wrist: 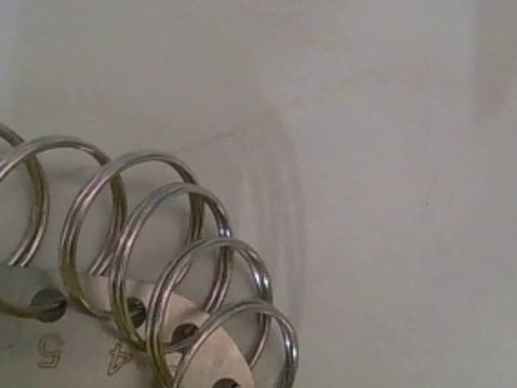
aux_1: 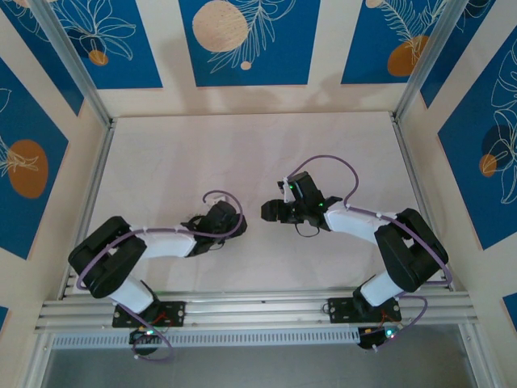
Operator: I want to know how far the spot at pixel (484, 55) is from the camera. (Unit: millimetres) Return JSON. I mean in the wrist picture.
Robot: {"answer_mm": 129}
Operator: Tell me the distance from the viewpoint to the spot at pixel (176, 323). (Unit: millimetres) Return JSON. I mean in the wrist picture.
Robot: {"answer_mm": 99}
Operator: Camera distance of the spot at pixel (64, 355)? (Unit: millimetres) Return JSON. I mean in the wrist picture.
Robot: {"answer_mm": 93}
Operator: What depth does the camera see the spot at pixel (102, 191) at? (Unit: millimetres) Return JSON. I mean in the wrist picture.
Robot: {"answer_mm": 99}
